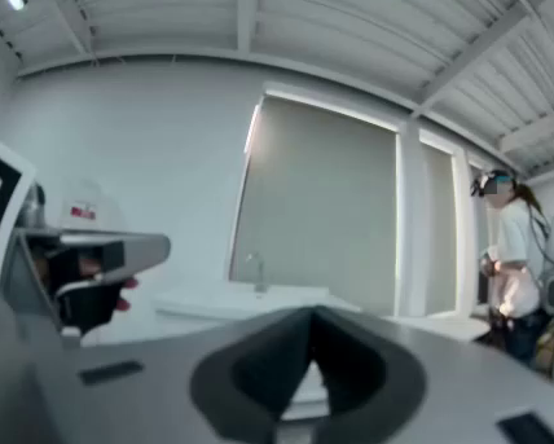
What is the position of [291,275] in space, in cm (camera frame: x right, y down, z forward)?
(11.3, 42.9, 154.1)

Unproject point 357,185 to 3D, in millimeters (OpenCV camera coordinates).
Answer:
(757, -343, 1699)

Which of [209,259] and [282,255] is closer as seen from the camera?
[209,259]

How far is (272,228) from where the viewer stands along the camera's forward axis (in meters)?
1.577

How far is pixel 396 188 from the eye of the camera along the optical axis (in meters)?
1.741

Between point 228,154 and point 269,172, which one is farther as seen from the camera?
point 269,172

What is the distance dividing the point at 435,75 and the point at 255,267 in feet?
8.279

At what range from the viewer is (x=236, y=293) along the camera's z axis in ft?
3.767

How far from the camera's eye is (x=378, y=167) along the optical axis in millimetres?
1750

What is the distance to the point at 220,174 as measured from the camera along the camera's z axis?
1.417 metres

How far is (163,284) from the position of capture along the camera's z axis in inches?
50.00

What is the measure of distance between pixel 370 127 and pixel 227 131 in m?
1.487

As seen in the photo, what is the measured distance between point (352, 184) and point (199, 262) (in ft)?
4.703

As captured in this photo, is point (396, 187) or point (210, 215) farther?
point (396, 187)

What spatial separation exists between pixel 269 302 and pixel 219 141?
3.971 ft

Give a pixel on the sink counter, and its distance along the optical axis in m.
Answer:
[232,306], 0.888 m

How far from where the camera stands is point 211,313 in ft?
2.680

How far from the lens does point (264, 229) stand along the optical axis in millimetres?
1572
